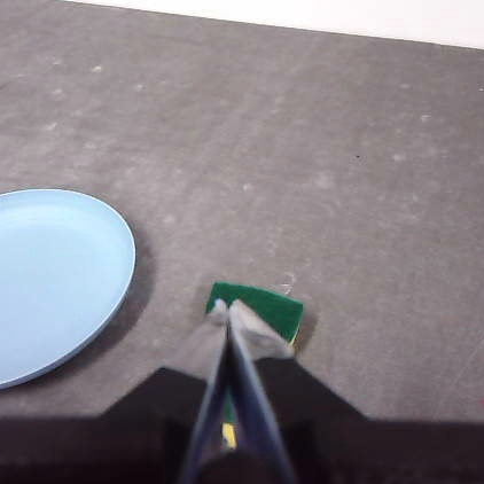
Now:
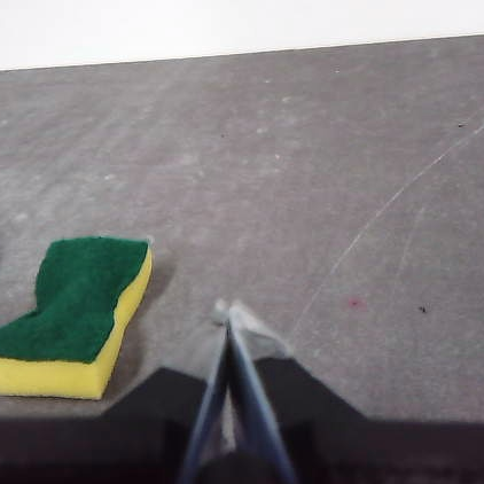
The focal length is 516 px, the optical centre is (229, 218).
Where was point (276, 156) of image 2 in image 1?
[414, 198]
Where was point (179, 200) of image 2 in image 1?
[317, 234]
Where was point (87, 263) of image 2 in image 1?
hidden
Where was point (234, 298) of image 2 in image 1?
[374, 370]
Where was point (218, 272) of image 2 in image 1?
[358, 335]
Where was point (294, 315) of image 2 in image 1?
[430, 405]
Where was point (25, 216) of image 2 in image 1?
[173, 219]
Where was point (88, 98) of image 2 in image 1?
[219, 69]
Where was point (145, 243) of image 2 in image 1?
[301, 305]
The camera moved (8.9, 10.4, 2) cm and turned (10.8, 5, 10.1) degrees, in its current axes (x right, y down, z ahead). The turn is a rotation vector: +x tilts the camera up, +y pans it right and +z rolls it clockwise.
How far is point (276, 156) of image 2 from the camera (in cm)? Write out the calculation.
Same point in image 1: (414, 198)
Lens distortion: small
Without the rotation = (414, 198) rotated by (-10.8, -5, -10.1) degrees = (368, 267)
Shift in y = 267 − 156 = 111 px
Pixels from centre = 267 − 218 = 49 px
Depth = (focal length × move down − pixels from centre × move ahead) ÷ shift = (516 × 10.4 − 49 × 2) ÷ 111 = (5366.4 − 98) ÷ 111 = 5268.4 ÷ 111 = 47.5 cm
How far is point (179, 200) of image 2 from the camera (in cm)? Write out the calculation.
Same point in image 1: (317, 234)
Lens distortion: small
Without the rotation = (317, 234) rotated by (-10.8, -5, -10.1) degrees = (283, 320)
Shift in y = 320 − 200 = 120 px
Pixels from centre = 320 − 218 = 102 px
Depth = (focal length × move down − pixels from centre × move ahead) ÷ shift = (516 × 10.4 − 102 × 2) ÷ 120 = (5366.4 − 204) ÷ 120 = 5162.4 ÷ 120 = 43.0 cm
